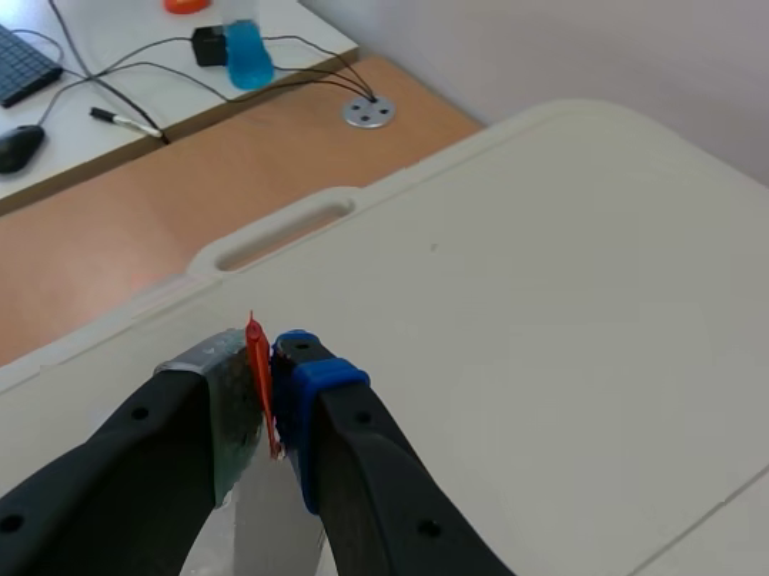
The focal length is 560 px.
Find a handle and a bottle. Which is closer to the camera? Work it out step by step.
Handle: at (233, 253), depth ≈ 36.6 cm
Bottle: at (251, 70), depth ≈ 81.8 cm
Comparison: 36.6 < 81.8
Closer: handle
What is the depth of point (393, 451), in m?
0.080
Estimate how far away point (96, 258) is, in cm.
67.3
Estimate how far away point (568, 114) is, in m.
0.402
